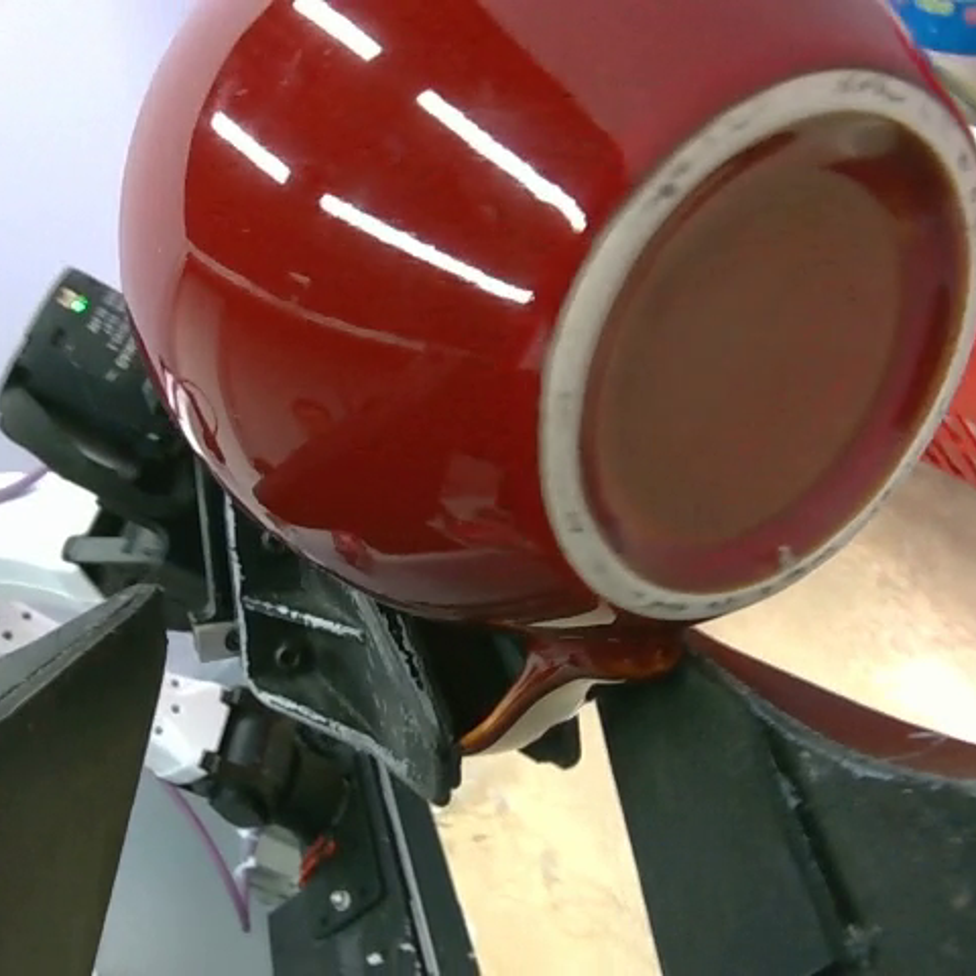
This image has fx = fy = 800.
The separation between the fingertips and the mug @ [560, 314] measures 4 in.
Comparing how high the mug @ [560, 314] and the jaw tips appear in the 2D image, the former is higher.
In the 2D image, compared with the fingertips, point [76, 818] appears lower.
